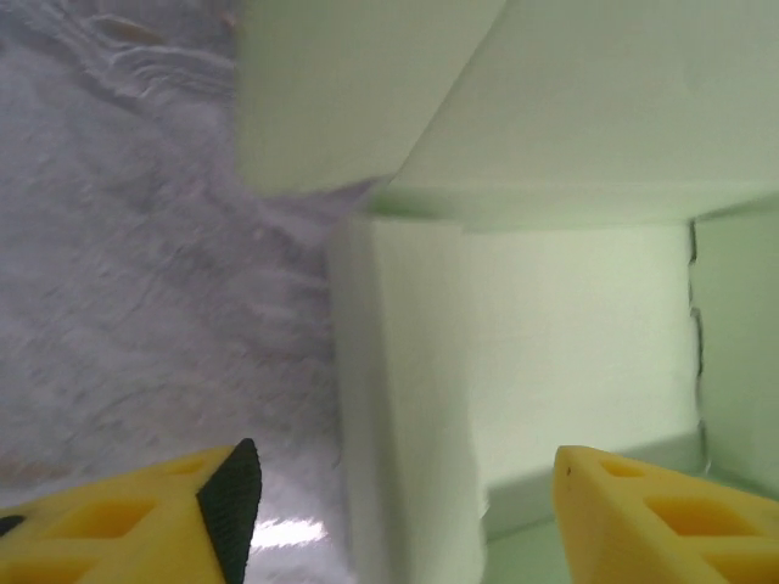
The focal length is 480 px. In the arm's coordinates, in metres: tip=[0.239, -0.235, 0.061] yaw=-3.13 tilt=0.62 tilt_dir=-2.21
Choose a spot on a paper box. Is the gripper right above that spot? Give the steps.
Paper box: at (555, 279)
Spot straight below the gripper: (394, 466)
Gap right in the picture: about 0.076 m
Gap up in the picture: about 0.042 m
Picture right, in the arm's axes = (cos(yaw), sin(yaw)) = (cos(-3.13), sin(-3.13)) = (-1.000, -0.012)
Picture up, in the arm's axes = (-sin(yaw), cos(yaw)) = (0.012, -1.000)
Move = gap right * picture right + gap up * picture up = 0.076 * (-1.000, -0.012) + 0.042 * (0.012, -1.000) = (-0.075, -0.043) m
Target = tip + move = (0.239, -0.235) + (-0.075, -0.043) = (0.164, -0.278) m
Length of the move = sqrt((-0.075)^2 + (-0.043)^2) = 0.086 m
Lined up (within 0.02 m)? 0.086 >= 0.02, so no
